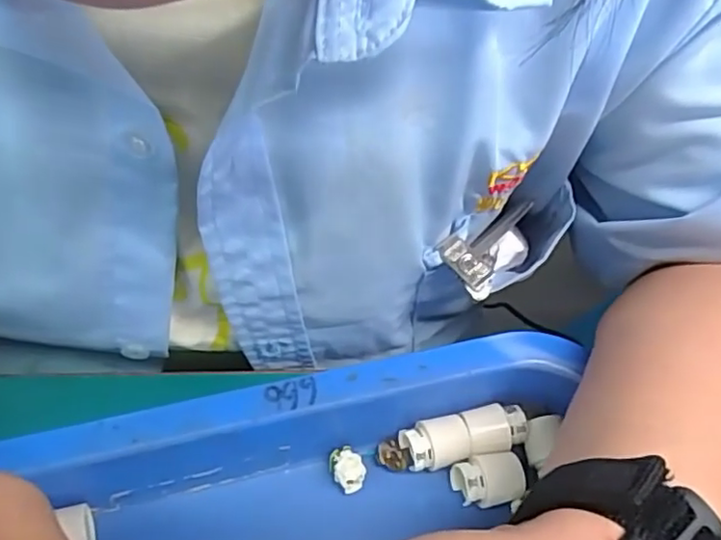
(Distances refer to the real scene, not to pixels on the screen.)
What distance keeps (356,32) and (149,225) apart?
112 millimetres

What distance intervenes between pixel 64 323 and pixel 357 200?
12.5 cm

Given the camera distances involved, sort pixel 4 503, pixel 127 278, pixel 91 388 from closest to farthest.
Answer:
pixel 4 503 → pixel 127 278 → pixel 91 388

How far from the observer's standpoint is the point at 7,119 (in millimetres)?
197

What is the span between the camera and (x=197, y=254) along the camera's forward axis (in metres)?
0.24

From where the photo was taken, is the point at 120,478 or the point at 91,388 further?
the point at 91,388

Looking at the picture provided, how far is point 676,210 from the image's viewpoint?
0.25 metres

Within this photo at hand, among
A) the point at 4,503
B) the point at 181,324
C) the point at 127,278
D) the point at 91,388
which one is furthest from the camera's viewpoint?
the point at 91,388

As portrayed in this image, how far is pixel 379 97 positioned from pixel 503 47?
4.3 centimetres

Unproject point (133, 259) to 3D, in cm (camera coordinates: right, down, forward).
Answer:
(-8.4, -0.4, 23.1)

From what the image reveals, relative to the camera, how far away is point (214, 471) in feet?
0.86

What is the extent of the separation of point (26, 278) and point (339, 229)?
11.4 centimetres

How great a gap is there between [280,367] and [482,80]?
6.60 inches

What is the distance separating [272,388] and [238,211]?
3.03 inches

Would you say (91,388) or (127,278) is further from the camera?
(91,388)

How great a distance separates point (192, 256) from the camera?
0.24 m

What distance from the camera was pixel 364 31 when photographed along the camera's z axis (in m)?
0.15

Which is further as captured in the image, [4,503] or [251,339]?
[251,339]

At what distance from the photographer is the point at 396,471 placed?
276 millimetres

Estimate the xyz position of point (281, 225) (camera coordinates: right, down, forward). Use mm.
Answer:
(-29, -16, 228)

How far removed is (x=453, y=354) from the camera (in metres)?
0.27

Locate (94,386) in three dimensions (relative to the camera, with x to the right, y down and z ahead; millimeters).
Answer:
(-135, 59, 318)

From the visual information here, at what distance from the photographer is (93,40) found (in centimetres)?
17.9
